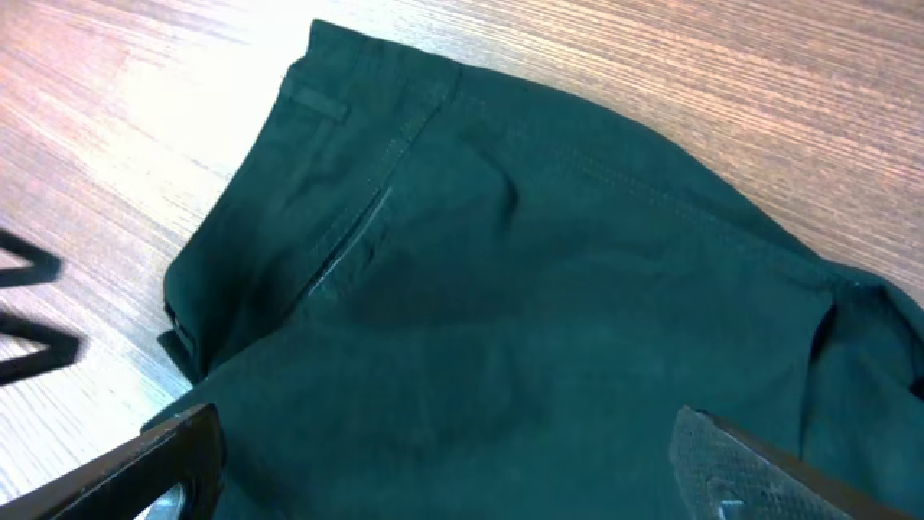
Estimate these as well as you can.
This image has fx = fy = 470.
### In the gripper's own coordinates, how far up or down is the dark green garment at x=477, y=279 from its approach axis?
Down: 4.6cm.

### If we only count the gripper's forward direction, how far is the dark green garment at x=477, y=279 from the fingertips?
15.8cm.

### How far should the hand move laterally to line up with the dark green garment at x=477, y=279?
Right: 1.0cm.

